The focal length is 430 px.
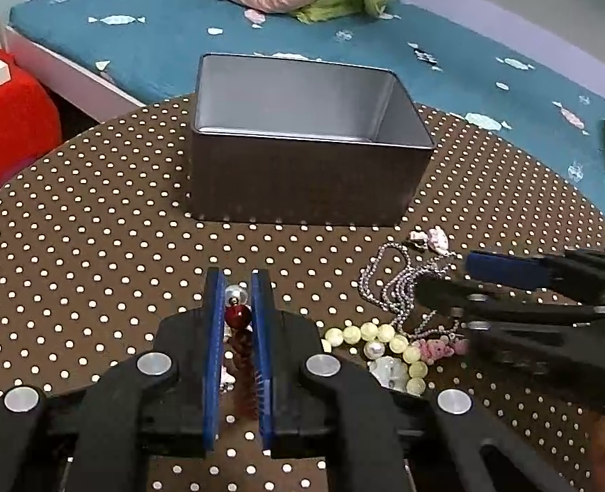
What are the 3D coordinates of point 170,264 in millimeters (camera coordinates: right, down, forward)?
(-75, 12, 236)

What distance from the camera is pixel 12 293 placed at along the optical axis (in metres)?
0.199

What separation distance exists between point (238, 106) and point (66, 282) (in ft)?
0.582

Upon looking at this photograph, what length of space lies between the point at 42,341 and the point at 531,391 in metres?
0.278

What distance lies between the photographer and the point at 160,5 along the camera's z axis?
1078mm

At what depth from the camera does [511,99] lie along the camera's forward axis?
1080 millimetres

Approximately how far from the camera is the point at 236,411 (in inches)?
7.59

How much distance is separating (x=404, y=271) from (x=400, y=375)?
0.245 ft

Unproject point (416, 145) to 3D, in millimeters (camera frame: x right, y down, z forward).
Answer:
(67, -56, 236)

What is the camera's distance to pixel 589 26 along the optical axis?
3.756ft

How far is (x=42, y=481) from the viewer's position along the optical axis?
0.164ft

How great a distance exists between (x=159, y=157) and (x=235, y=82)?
0.077m

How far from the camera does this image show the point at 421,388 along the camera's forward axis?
21.2 centimetres

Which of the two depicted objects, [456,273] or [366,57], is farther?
[366,57]

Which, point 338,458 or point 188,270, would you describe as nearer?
point 338,458

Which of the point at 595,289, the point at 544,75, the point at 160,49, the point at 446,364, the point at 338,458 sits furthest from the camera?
the point at 544,75

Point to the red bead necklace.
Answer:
(238, 316)

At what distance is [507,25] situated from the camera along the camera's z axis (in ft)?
4.355
